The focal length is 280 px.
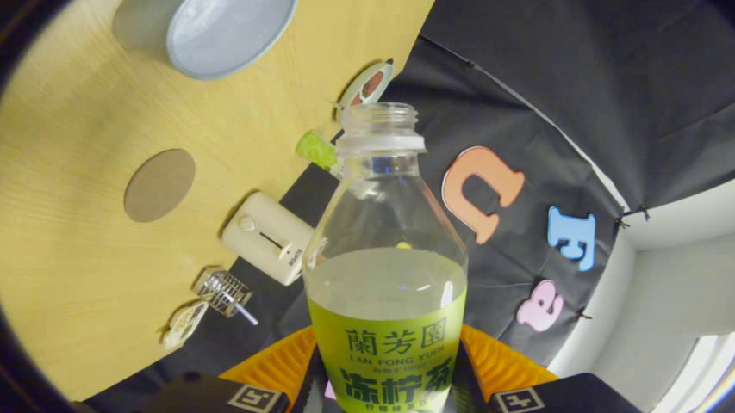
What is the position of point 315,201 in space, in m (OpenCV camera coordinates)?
(-0.149, -0.016, 0.790)

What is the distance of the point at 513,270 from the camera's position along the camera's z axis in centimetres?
89.7

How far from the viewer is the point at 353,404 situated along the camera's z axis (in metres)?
0.094

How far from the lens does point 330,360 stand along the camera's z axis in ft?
0.312

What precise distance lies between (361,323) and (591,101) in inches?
43.73

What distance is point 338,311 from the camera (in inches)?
3.38

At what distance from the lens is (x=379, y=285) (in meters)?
0.084

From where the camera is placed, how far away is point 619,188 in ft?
2.985

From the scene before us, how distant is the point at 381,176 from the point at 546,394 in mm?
105

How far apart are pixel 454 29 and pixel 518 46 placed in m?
0.240

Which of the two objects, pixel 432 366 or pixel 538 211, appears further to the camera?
pixel 538 211

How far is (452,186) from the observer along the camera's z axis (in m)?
0.873

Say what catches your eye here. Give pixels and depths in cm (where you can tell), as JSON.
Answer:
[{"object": "tabletop", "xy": [76, 274]}, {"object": "white cup", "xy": [219, 17]}, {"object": "cream rectangular box", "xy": [266, 237], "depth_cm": 47.7}, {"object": "oval tag", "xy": [365, 83]}, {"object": "green tag", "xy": [318, 151]}, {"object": "uncapped juice bottle", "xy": [386, 274], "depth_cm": 8.5}]

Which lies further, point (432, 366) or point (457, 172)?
point (457, 172)

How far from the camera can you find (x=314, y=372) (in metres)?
0.091

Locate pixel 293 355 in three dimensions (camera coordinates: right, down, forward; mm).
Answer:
(-34, 73, 100)

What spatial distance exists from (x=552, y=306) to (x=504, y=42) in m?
1.209
